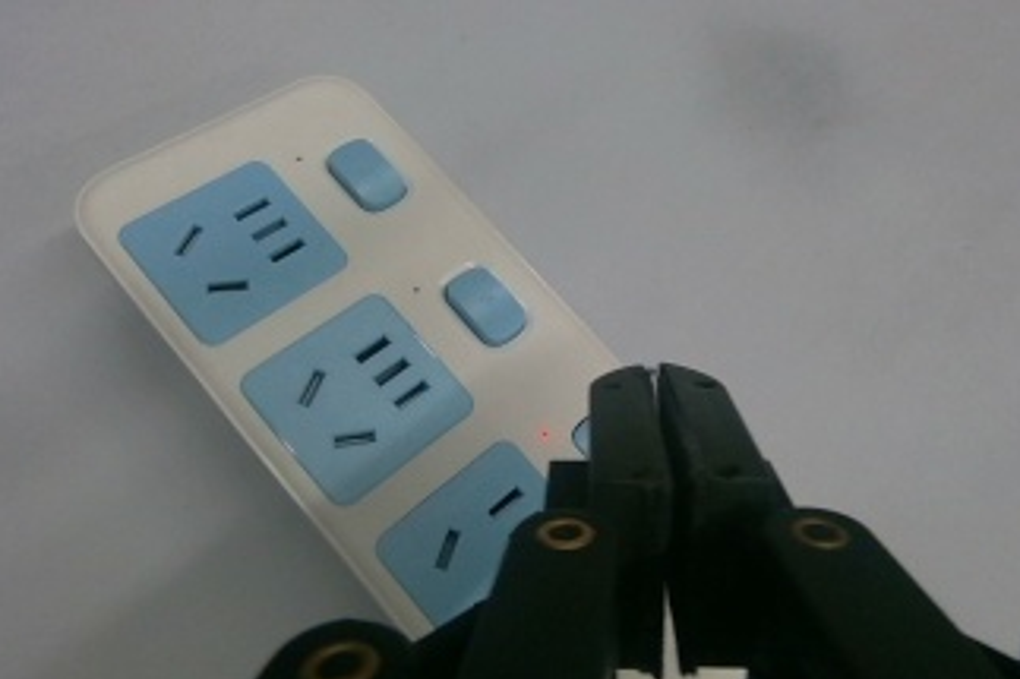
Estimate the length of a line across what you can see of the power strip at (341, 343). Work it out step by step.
Physical size ≈ 6.8 cm
Edges: (238, 427), (489, 225)
Size in the image = √((489 − 238)² + (427 − 225)²) = 322 px
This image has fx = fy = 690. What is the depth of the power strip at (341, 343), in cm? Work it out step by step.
Depth = focal length × physical size / size in the image = 690 × 6.8 / 322 = 14.6 cm
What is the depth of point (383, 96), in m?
0.201
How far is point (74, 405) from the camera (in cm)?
15.4
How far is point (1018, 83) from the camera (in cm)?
26.8
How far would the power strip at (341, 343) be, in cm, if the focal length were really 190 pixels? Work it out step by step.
Depth = focal length × physical size / size in the image = 190 × 6.8 / 322 = 4.0 cm
